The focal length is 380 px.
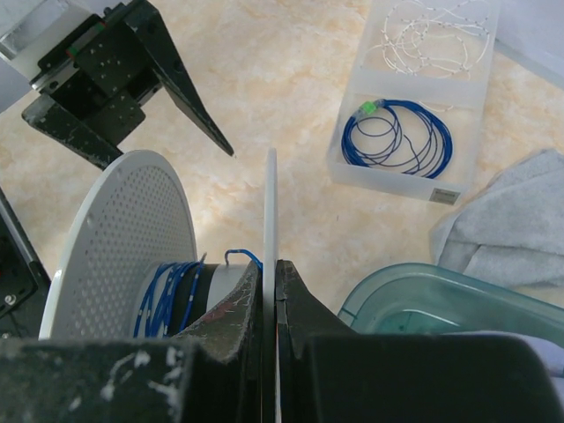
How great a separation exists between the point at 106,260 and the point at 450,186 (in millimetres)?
399

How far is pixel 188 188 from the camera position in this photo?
562 mm

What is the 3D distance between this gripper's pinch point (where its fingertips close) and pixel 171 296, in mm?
54

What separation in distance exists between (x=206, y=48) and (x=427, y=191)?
444 mm

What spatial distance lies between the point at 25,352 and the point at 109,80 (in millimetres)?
276

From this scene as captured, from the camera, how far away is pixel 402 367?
0.106ft

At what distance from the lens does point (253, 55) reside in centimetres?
63.2

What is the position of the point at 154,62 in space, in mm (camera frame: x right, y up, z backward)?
(-88, 103, -263)

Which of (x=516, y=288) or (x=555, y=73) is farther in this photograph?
(x=555, y=73)

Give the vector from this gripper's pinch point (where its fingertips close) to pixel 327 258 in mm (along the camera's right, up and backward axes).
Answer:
(61, -39, -336)

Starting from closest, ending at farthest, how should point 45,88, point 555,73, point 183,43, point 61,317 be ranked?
point 61,317, point 45,88, point 555,73, point 183,43

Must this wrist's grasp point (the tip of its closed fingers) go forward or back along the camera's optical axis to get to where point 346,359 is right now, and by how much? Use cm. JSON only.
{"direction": "back", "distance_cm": 11.6}

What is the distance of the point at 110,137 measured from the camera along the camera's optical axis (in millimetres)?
307

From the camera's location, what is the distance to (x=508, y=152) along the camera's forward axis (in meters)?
0.489

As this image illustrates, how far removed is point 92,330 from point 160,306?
39 millimetres

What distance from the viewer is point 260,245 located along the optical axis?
50.8cm

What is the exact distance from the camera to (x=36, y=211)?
60.1 cm

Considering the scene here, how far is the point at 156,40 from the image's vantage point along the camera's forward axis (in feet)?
0.838

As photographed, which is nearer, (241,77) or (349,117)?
(349,117)

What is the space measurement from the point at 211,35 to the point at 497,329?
617mm

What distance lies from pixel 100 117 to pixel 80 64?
48 millimetres

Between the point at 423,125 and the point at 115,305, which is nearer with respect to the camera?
the point at 115,305

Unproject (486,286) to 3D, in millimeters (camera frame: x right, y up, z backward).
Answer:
(194, -72, -358)

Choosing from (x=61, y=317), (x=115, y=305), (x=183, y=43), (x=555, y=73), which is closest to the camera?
(x=61, y=317)

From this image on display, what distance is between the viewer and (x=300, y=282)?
0.115m

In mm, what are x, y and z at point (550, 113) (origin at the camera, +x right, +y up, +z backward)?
(355, 130, -496)

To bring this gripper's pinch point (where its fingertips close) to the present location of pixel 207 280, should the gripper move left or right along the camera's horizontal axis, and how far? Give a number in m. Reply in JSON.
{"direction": "left", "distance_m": 0.032}
